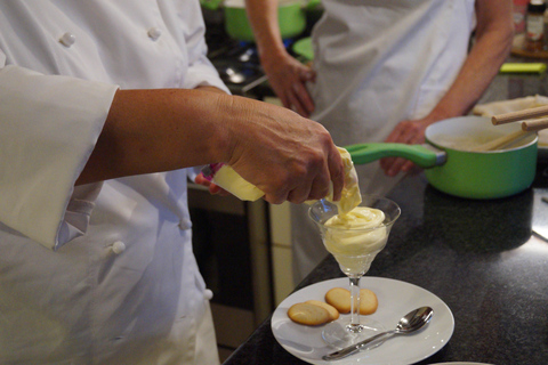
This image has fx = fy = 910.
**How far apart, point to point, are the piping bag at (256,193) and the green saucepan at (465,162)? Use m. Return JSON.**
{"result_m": 0.454}

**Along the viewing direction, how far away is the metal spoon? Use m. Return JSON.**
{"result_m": 1.098}

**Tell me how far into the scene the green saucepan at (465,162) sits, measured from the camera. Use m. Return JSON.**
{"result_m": 1.395}

